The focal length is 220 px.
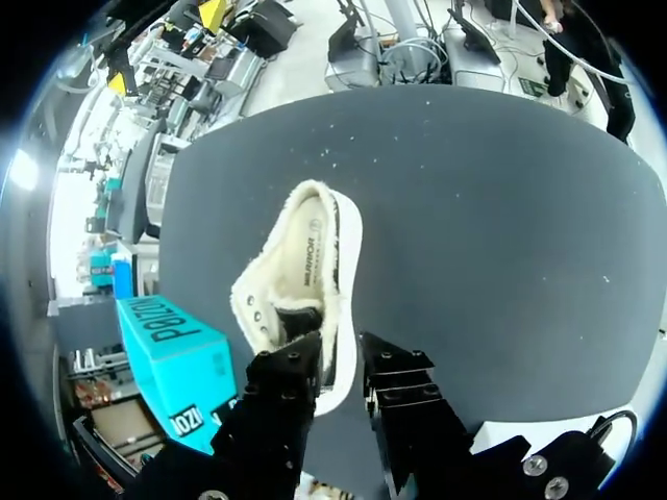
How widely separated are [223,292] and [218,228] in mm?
111

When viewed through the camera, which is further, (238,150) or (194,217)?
(194,217)

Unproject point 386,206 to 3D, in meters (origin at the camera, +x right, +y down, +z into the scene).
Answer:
(0.048, -0.052, 0.223)

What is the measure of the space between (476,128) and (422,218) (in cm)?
12.5

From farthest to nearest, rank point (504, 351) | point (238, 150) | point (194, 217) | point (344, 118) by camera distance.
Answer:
1. point (194, 217)
2. point (238, 150)
3. point (344, 118)
4. point (504, 351)

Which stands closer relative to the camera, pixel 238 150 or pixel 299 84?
pixel 238 150

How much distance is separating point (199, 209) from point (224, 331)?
24.7 cm

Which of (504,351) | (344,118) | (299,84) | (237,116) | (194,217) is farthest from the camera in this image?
(237,116)

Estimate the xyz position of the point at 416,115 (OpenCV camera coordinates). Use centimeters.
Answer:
(8.7, -16.2, 20.5)

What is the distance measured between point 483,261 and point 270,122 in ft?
1.17

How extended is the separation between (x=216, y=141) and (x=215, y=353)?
419mm

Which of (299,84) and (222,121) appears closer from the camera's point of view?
(299,84)

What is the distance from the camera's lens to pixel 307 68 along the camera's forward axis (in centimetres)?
116.6

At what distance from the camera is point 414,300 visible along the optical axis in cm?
21.1

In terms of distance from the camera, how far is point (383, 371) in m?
0.08

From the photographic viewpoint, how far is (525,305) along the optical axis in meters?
0.16

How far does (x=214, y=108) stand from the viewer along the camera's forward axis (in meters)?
1.52

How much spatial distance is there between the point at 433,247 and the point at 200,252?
402mm

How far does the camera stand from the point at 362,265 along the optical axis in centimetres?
23.5

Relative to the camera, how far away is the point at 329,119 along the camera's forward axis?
0.25 meters

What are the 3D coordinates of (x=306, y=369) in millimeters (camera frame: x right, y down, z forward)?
(-14, 46, 81)

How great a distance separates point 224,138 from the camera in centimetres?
35.4

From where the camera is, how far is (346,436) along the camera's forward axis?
243 mm
